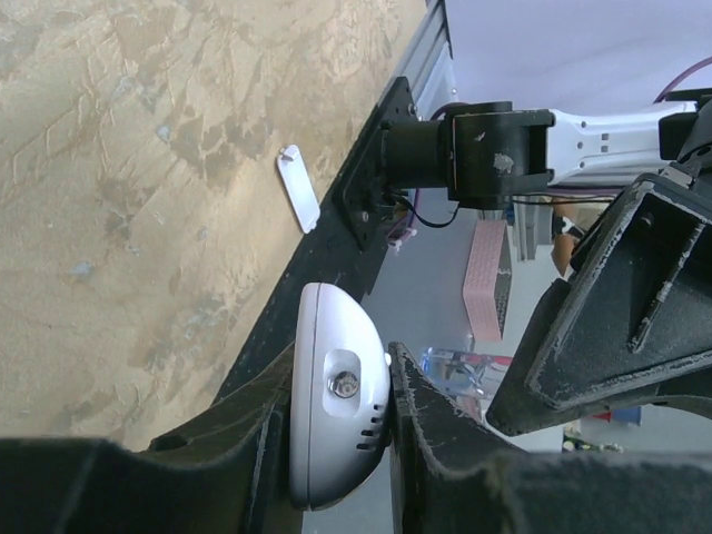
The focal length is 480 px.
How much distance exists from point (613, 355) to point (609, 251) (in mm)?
34

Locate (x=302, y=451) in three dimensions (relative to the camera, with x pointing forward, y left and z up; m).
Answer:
(0.090, 0.010, -0.035)

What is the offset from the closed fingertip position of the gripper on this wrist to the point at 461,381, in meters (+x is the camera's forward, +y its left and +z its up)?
(0.438, -0.132, -0.116)

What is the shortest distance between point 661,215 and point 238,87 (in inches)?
8.91

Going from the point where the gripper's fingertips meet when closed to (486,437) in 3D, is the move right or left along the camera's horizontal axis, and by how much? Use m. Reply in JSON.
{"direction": "right", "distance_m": 0.023}

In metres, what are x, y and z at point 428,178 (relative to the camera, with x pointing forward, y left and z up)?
(0.431, -0.066, 0.080)

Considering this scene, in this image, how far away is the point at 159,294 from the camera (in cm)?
23.5

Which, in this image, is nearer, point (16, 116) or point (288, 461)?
point (288, 461)

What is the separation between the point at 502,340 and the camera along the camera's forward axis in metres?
0.87

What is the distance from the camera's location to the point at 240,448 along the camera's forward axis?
68mm

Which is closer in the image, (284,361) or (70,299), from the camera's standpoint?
(284,361)

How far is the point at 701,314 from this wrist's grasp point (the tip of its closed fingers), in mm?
117

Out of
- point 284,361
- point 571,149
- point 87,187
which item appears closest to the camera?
point 284,361

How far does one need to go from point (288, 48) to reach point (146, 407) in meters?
0.24

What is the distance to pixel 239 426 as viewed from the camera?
0.266 feet

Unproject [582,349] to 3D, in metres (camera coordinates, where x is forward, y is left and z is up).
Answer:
(0.147, -0.071, -0.026)

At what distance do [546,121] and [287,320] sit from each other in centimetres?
26.2

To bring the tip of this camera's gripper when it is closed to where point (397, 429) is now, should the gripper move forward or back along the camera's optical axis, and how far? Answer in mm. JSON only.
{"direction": "back", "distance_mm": 58}

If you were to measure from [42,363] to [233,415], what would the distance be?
0.14 m

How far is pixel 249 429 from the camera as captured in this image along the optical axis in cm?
7.9

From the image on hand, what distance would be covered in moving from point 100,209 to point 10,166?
37mm

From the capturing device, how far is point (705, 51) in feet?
1.84

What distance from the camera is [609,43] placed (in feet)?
1.94

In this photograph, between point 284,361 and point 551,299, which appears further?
point 551,299

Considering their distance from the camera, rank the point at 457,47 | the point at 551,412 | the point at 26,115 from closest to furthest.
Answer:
the point at 551,412 → the point at 26,115 → the point at 457,47

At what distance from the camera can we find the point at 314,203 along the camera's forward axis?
0.35 metres

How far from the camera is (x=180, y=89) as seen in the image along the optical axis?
0.24m
